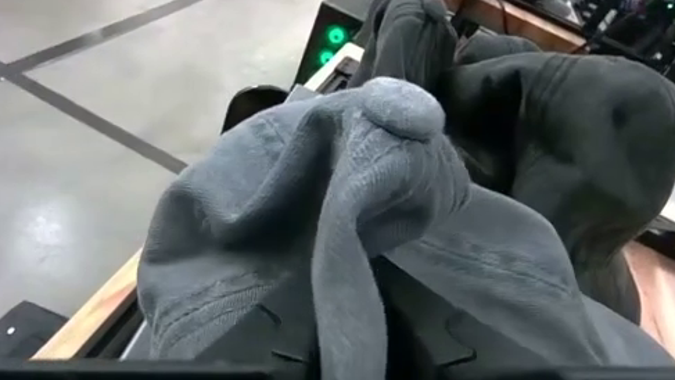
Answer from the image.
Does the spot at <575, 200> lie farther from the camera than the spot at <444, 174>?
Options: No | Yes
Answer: Yes
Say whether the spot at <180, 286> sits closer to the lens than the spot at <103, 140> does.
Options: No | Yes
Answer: Yes
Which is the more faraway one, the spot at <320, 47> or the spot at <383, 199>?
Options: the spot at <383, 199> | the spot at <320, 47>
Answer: the spot at <320, 47>
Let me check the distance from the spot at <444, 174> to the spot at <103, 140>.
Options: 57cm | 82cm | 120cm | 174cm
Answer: 174cm
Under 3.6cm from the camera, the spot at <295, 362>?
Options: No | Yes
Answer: No
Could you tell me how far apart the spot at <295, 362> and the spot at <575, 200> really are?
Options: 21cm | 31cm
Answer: 21cm
